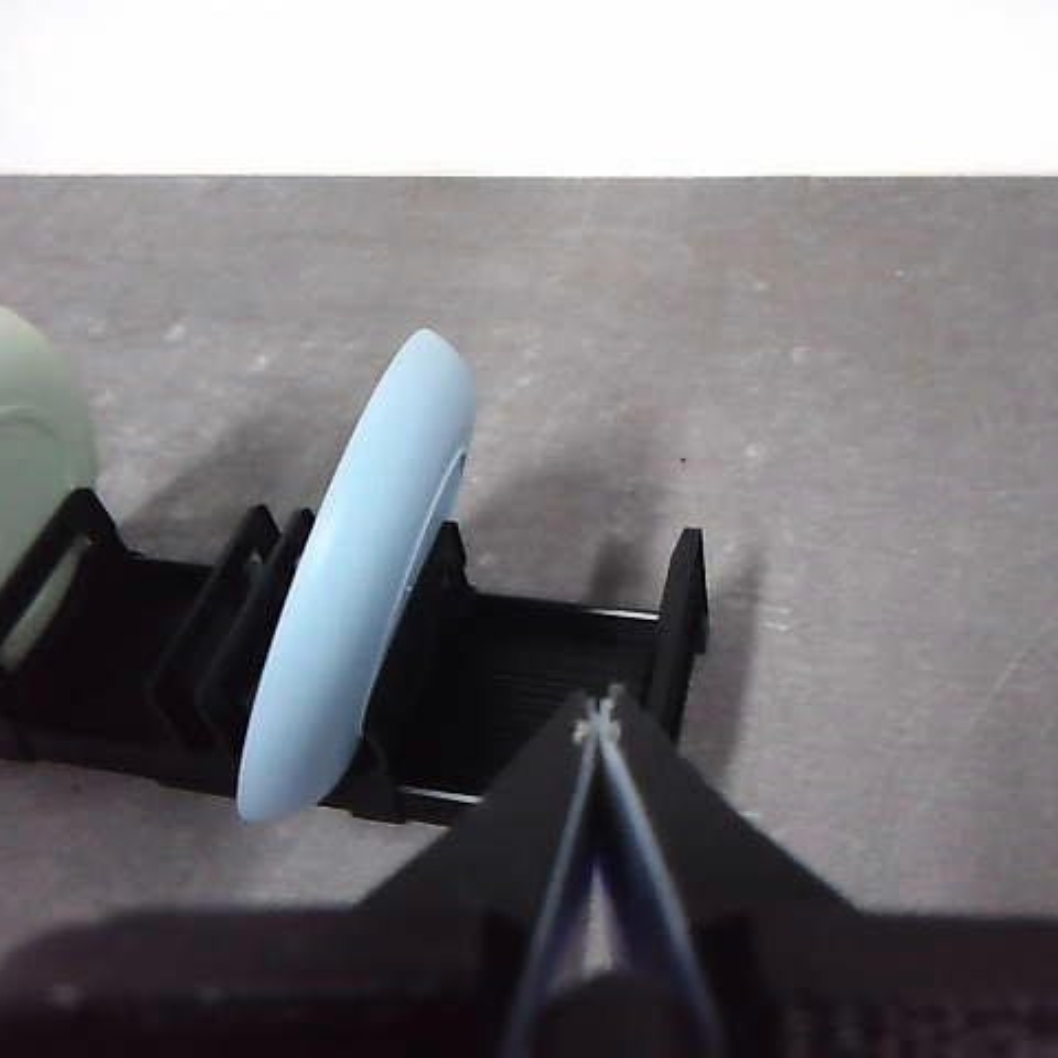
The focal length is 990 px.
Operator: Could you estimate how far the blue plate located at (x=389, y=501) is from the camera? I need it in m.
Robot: It's roughly 0.309 meters from the lens.
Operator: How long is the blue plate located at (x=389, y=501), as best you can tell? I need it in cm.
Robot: It's 17.7 centimeters long.
